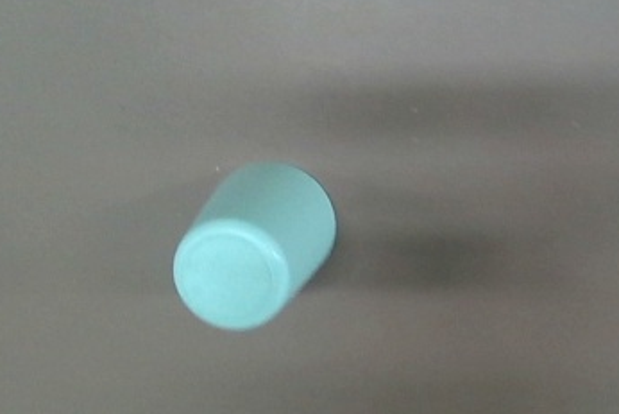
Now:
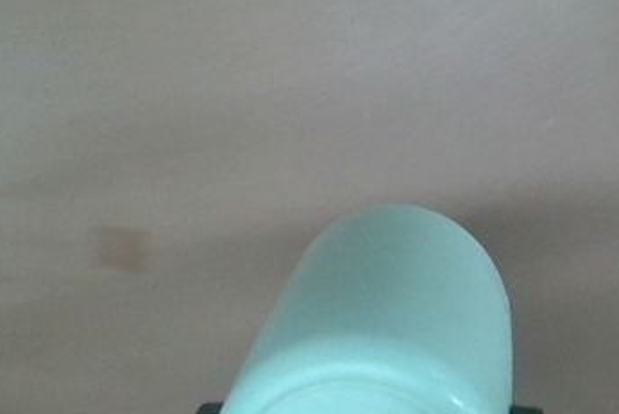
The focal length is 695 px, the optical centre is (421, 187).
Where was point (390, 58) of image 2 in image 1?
[85, 92]
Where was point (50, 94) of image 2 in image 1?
out of view
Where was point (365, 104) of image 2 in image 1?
[63, 130]
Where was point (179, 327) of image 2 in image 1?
out of view
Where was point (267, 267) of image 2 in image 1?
out of view
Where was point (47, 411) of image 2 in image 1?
out of view
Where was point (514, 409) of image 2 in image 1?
on the gripper
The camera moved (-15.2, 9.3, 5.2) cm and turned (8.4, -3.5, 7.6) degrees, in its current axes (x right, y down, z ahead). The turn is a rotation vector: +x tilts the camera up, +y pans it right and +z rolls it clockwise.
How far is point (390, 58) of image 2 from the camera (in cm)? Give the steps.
In image 1: (85, 92)
Lens distortion: small
With the camera's turn undone = (85, 92) rotated by (-8.4, 3.5, -7.6) degrees = (135, 236)
Parallax in x = 135 - 390 = -255 px
Pixels from centre = 135 - 421 = -286 px
Depth = (focal length * move right - pixels from centre * move ahead) / parallax = (695 * (-15.2) - (-286) * 5.2) / (-255) = (-10564 - (-1487.2)) / (-255) = -9076.8 / (-255) = 35.6 cm
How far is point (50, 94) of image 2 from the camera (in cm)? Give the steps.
In image 1: out of view, so can't triangulate
Depth ~ 36.3 cm
